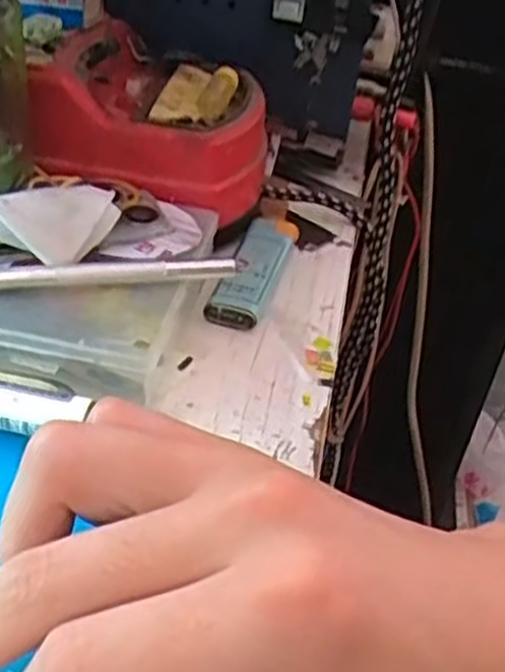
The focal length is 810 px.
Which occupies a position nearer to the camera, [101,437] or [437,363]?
[101,437]

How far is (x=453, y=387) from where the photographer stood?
93.1 centimetres

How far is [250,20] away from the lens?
0.407 metres

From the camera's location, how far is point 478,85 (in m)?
0.677

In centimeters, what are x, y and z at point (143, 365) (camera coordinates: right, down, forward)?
(-3.6, 1.0, 27.0)

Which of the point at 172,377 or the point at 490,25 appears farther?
the point at 490,25

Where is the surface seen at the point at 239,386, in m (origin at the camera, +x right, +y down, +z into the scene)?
(-0.005, 0.019, 0.306)

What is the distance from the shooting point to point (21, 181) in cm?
33.0

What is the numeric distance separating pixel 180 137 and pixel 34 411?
5.72 inches

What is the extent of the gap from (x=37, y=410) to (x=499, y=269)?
63.0 centimetres

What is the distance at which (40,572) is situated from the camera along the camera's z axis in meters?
0.173

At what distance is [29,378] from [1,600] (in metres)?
0.116

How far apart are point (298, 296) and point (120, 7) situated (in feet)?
0.567

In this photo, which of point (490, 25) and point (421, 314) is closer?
point (490, 25)

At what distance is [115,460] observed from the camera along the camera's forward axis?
190 mm

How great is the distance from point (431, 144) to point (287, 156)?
0.817ft

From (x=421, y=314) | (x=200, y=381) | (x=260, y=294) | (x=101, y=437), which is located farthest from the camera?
(x=421, y=314)

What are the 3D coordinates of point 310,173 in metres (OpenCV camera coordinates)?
(0.032, -0.089, 0.454)

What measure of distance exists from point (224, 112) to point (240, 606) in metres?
0.259

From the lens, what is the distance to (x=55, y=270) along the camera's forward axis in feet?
0.947

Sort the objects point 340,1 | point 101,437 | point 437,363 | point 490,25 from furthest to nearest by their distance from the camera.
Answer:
point 437,363 → point 490,25 → point 340,1 → point 101,437

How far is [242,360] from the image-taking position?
320 mm

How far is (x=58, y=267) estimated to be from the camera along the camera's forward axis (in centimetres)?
28.9
